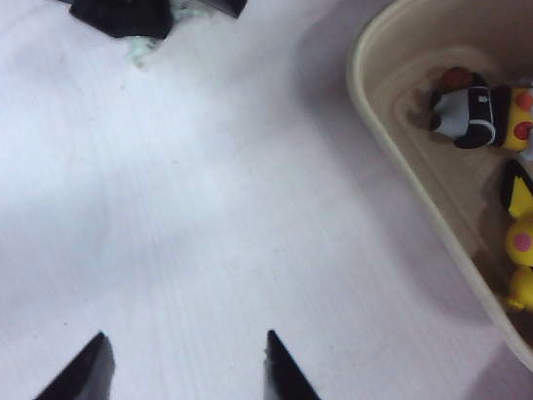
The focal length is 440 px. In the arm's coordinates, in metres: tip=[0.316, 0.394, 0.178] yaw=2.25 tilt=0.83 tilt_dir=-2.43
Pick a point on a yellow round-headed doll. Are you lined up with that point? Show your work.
Yellow round-headed doll: at (523, 244)
Spot straight below the gripper: (225, 310)
Offset right in the image ≈ 0.137 m
Offset up in the image ≈ 0.033 m
Image right, in the arm's axes = (cos(yaw), sin(yaw)) = (cos(2.25), sin(2.25)) = (-0.628, 0.778)
Image up, in the arm's axes = (-sin(yaw), cos(yaw)) = (-0.778, -0.628)
Move = offset right × image right + offset up × image up = 0.137 × (-0.628, 0.778) + 0.033 × (-0.778, -0.628) = (-0.112, 0.086) m
Goal = tip + move = (0.316, 0.394) + (-0.112, 0.086) = (0.204, 0.480) m
Distance to move = √((-0.112)² + 0.086²) = 0.141 m
Lined up (within 0.02 m)? 0.141 ≥ 0.02, so no
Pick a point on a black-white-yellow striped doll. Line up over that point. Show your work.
Black-white-yellow striped doll: at (477, 118)
Spot straight below the gripper: (225, 310)
Offset right in the image ≈ 0.120 m
Offset up in the image ≈ 0.092 m
Image right, in the arm's axes = (cos(yaw), sin(yaw)) = (cos(2.25), sin(2.25)) = (-0.628, 0.778)
Image up, in the arm's axes = (-sin(yaw), cos(yaw)) = (-0.778, -0.628)
Move = offset right × image right + offset up × image up = 0.120 × (-0.628, 0.778) + 0.092 × (-0.778, -0.628) = (-0.147, 0.036) m
Goal = tip + move = (0.316, 0.394) + (-0.147, 0.036) = (0.169, 0.430) m
Distance to move = √((-0.147)² + 0.036²) = 0.151 m
Lined up before the move (within 0.02 m)? 0.151 ≥ 0.02, so no
